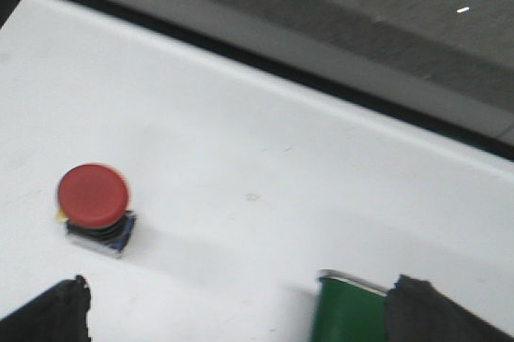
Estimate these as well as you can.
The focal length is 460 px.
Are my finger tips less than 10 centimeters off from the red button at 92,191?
No
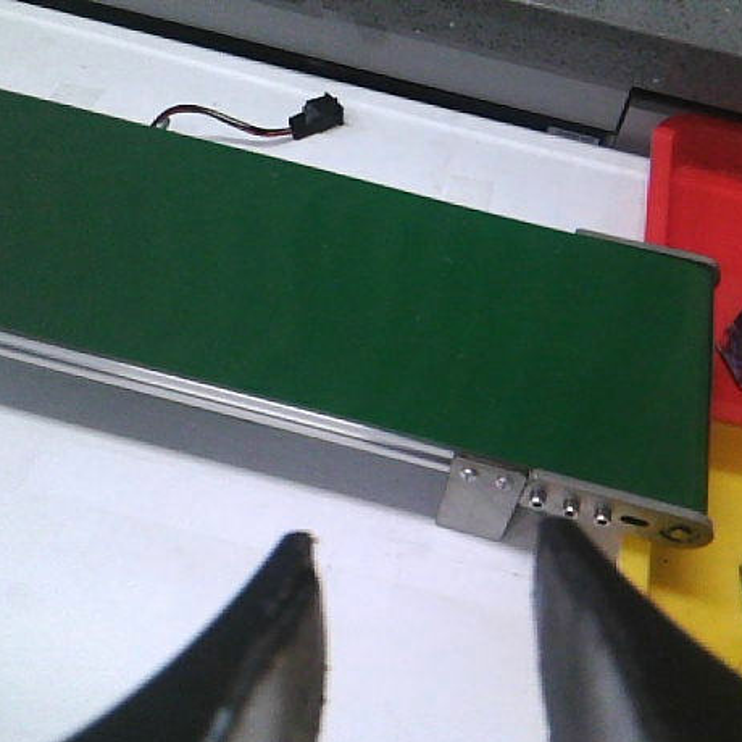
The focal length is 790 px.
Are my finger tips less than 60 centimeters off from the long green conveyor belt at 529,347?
Yes
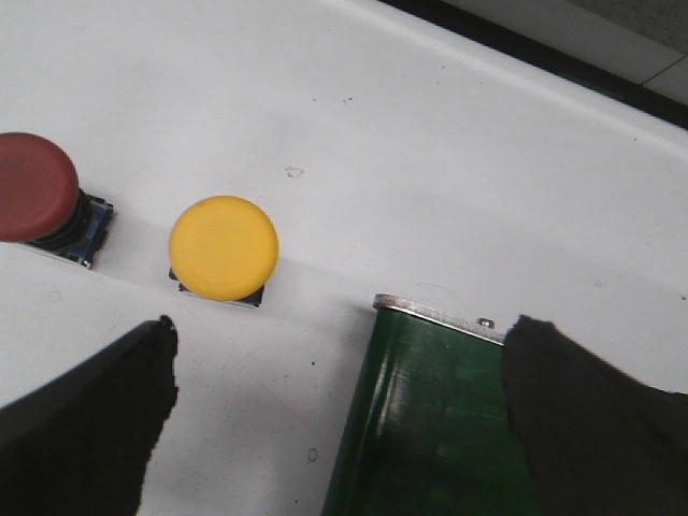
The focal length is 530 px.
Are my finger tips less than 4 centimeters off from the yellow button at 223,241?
No
